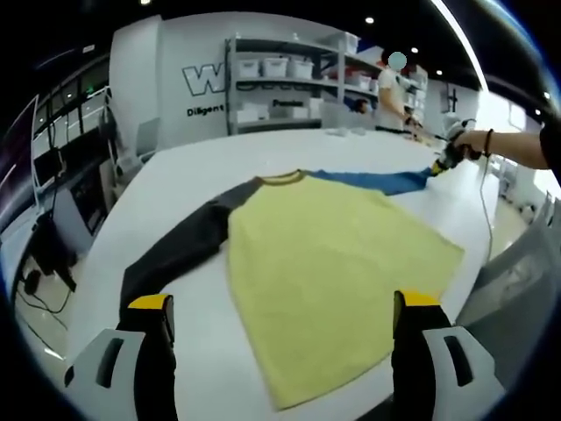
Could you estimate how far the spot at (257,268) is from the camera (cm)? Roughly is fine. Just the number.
23

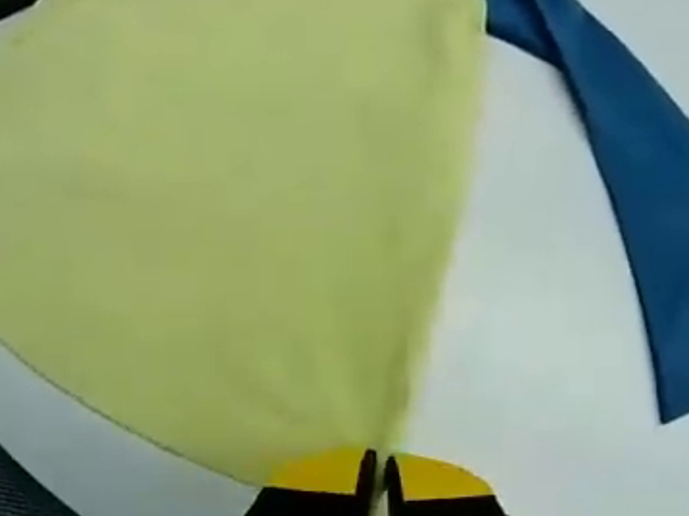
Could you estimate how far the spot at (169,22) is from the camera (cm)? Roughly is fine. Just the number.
19

